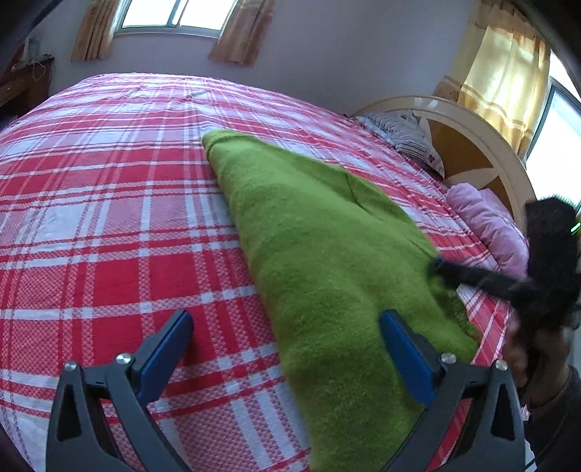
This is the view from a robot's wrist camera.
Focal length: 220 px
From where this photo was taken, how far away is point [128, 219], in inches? about 5.3 inches
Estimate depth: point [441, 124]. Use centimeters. about 93.8 centimeters
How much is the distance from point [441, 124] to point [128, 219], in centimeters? about 152.6 centimeters
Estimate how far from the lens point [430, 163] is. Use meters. about 0.913 meters
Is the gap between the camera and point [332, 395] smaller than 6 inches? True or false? true
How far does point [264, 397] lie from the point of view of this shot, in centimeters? about 9.4 centimeters
